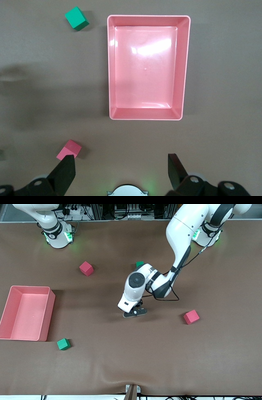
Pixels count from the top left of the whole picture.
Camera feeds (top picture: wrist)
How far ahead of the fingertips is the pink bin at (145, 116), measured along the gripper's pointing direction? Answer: 38.1 cm
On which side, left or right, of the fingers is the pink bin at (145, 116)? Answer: Right
